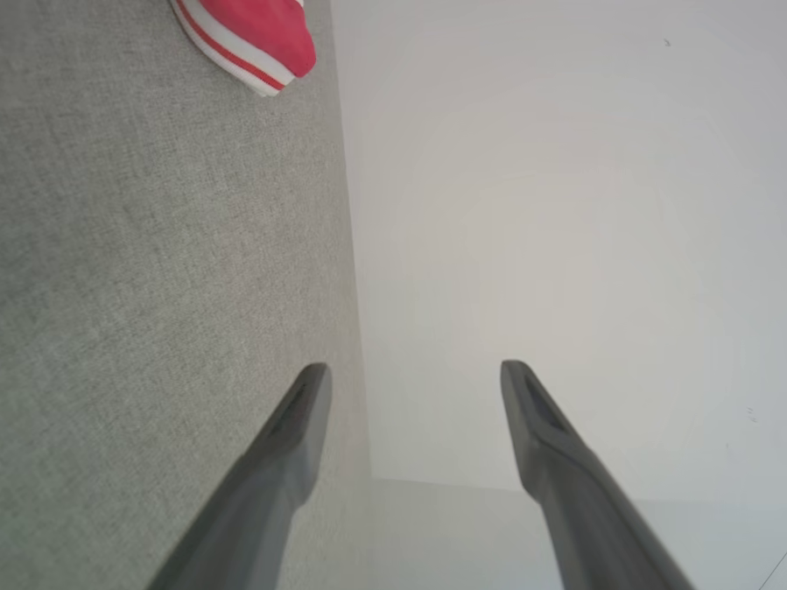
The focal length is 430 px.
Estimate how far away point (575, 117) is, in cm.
46.0
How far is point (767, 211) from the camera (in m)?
0.476
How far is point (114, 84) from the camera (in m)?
0.132
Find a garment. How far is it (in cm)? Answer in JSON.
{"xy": [249, 38], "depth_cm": 16.1}
